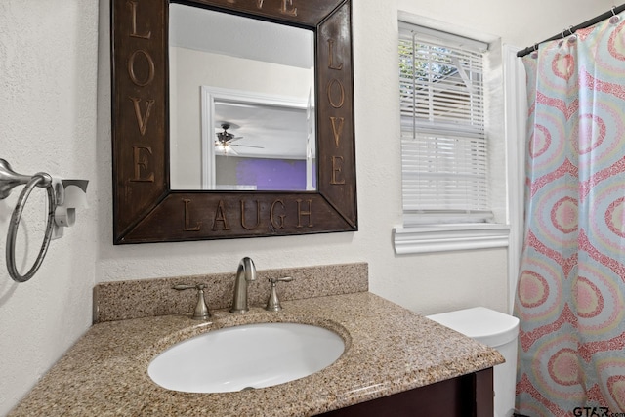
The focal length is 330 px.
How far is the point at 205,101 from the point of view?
3.49 ft

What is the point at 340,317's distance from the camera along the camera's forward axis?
3.06 ft

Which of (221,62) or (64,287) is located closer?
(64,287)

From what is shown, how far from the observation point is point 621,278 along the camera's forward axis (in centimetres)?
124

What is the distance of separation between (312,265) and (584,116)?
49.3 inches

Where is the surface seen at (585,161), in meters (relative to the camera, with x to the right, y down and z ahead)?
(1.10, -0.19, 1.34)

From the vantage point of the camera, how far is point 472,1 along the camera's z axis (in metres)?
1.53

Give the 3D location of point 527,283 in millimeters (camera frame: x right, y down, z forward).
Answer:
(995, 348, 1543)

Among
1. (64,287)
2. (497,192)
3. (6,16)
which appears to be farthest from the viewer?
(497,192)

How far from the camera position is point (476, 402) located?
0.69m

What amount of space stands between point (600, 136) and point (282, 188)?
1265mm

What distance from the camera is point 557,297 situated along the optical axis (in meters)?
1.46

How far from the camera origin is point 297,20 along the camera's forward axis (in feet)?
3.83

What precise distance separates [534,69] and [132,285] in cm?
187

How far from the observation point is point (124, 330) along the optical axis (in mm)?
864

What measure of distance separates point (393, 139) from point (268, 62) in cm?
56

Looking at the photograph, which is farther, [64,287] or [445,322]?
[445,322]

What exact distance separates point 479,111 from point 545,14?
2.04 feet

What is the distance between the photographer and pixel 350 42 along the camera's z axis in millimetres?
1241

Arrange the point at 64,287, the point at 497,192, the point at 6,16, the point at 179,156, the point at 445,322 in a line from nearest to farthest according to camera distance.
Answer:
1. the point at 6,16
2. the point at 64,287
3. the point at 179,156
4. the point at 445,322
5. the point at 497,192

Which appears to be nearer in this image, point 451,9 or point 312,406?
point 312,406

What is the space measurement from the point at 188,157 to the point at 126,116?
0.67 feet

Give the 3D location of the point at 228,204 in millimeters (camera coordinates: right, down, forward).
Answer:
(-271, -13, 1070)
